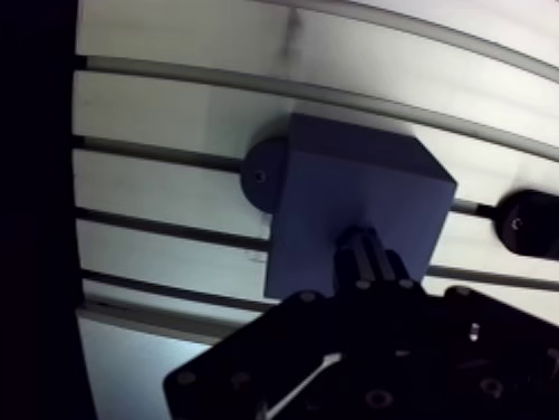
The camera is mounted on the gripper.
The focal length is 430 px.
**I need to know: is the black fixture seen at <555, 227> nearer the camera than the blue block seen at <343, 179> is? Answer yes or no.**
no

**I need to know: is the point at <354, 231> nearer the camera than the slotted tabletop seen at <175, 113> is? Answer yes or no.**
yes

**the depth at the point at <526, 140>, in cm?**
around 24.1 centimetres

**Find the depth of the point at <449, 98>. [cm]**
around 22.7 centimetres

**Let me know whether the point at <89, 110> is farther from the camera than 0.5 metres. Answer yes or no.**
no

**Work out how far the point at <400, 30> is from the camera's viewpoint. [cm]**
around 21.3 centimetres

